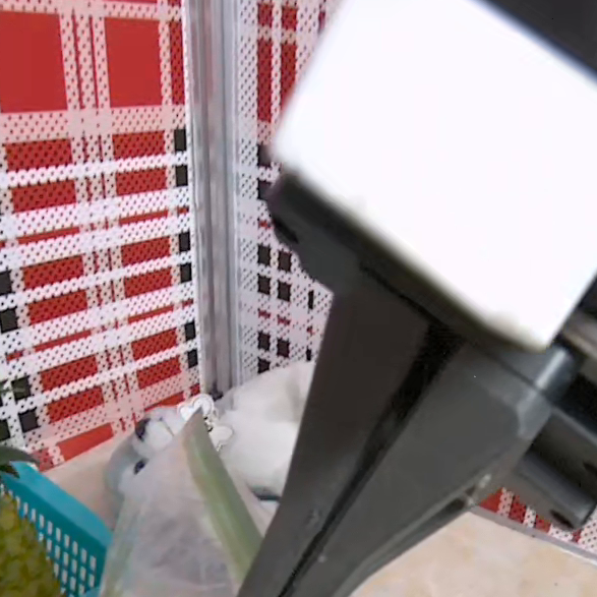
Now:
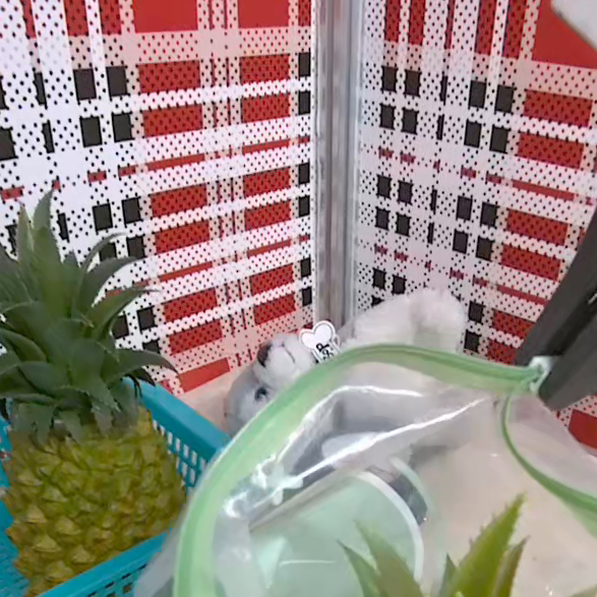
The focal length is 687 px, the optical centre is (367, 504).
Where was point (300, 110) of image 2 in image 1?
[177, 182]
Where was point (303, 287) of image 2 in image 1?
[188, 349]
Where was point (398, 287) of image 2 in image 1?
[282, 350]
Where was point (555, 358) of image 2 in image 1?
moved
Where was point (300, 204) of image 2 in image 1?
[181, 271]
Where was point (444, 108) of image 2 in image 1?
hidden
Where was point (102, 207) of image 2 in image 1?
out of view
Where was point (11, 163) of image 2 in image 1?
out of view
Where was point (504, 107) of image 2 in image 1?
hidden
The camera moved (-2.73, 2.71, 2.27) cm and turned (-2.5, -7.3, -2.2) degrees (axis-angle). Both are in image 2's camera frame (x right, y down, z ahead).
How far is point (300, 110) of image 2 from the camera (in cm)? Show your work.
Match in image 1: (177, 182)
Lens distortion: small, but non-square pixels can throw off triangulation
Depth ≈ 75.2 cm
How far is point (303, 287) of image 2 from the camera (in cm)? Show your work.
Match in image 1: (188, 349)
Lens distortion: small, but non-square pixels can throw off triangulation
Depth ≈ 86.9 cm
